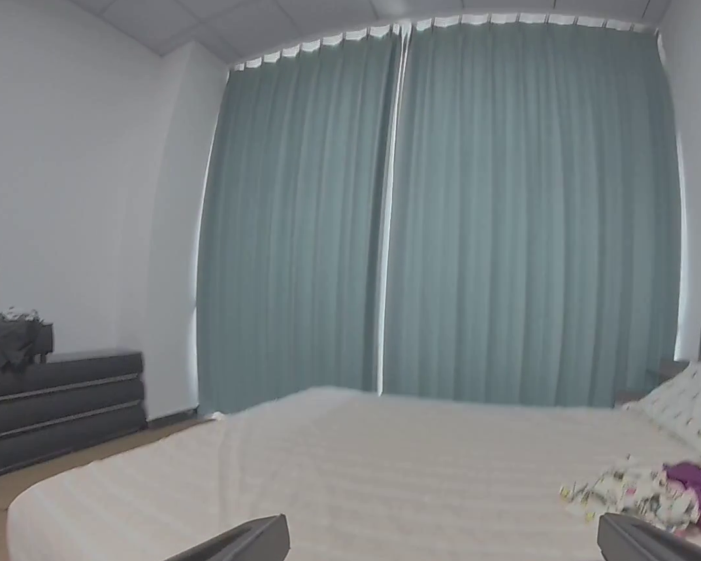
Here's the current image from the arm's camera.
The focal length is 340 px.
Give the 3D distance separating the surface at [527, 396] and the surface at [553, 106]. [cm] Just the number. 179
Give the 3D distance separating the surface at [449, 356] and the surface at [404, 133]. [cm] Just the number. 143
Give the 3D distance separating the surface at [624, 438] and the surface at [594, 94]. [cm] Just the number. 203
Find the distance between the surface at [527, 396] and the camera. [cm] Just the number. 164
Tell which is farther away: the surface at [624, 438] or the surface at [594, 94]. surface at [594, 94]
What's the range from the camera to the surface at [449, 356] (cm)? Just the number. 186
